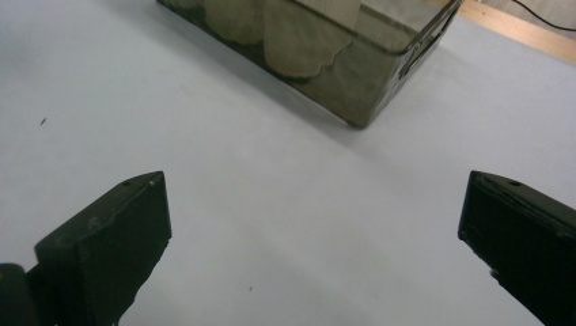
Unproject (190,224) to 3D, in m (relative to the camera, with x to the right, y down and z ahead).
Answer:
(-0.062, 0.039, 0.190)

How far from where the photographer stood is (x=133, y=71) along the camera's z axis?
0.830 ft

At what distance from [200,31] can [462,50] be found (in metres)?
0.257

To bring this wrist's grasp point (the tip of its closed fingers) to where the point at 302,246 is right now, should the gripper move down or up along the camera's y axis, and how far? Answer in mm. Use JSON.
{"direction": "down", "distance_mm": 44}

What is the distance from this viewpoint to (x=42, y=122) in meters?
0.223

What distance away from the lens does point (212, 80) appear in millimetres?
252

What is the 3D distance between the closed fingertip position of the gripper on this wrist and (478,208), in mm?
54

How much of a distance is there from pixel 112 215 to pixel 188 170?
5.80 inches

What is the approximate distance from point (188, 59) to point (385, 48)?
0.176 m

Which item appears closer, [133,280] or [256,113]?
[133,280]

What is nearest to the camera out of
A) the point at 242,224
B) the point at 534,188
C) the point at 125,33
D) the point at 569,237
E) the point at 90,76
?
the point at 569,237

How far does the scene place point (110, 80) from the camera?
247mm

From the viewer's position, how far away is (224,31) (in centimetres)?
25.7

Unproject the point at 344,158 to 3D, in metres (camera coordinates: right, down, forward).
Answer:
(0.043, -0.004, 0.221)

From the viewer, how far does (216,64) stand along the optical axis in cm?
26.1

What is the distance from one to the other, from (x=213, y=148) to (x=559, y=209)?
0.192 metres

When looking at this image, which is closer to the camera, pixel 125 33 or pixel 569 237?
pixel 569 237

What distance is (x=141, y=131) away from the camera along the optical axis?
223 mm

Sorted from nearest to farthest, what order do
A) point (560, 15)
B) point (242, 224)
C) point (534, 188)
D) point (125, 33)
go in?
point (242, 224) → point (534, 188) → point (125, 33) → point (560, 15)

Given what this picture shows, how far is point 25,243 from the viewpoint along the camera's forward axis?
17.9 centimetres

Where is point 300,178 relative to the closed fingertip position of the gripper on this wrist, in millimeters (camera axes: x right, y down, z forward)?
(1, 2, 98)

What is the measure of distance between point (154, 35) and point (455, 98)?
281 mm

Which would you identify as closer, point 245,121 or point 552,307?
point 552,307

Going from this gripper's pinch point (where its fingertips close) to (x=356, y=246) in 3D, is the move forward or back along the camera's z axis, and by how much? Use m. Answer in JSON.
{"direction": "forward", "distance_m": 0.076}

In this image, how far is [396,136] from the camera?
0.766 feet

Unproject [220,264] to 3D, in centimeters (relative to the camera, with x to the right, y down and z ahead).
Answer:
(-4.0, 6.1, 17.9)

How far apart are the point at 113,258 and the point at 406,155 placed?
8.21 inches
